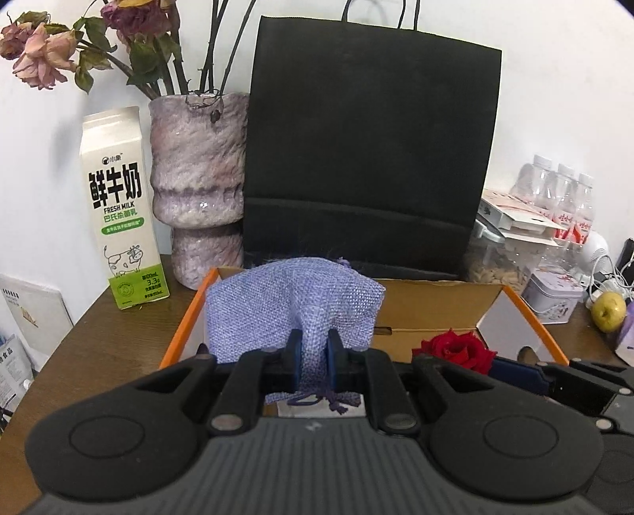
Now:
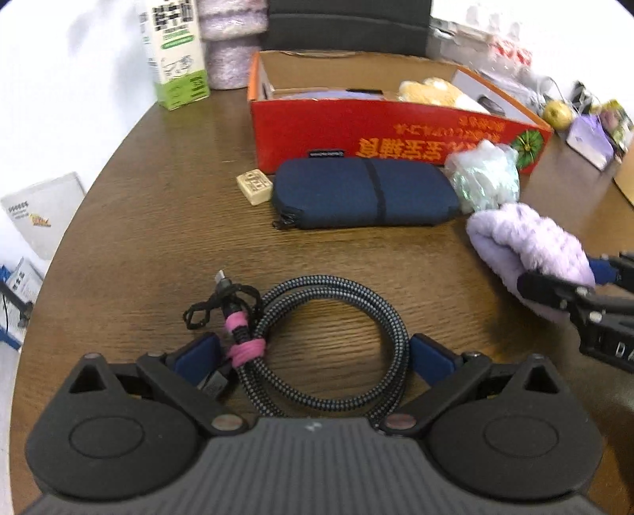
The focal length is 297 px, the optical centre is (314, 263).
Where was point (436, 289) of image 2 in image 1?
out of view
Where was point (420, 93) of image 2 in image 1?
hidden
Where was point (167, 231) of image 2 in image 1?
out of view
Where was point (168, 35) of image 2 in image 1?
[110, 216]
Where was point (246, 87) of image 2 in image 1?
hidden
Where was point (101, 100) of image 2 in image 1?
[81, 235]
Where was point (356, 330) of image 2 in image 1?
out of view
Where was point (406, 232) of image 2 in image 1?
out of view
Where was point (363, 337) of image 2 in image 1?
out of view
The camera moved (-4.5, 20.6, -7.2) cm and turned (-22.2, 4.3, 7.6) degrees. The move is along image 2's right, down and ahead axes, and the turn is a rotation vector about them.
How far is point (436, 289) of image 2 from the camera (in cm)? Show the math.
In image 1: out of view, so can't triangulate
Depth by eye ~ 17.9 cm
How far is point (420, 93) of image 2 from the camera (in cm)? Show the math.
In image 1: hidden, so can't triangulate
Depth by eye ~ 28.9 cm
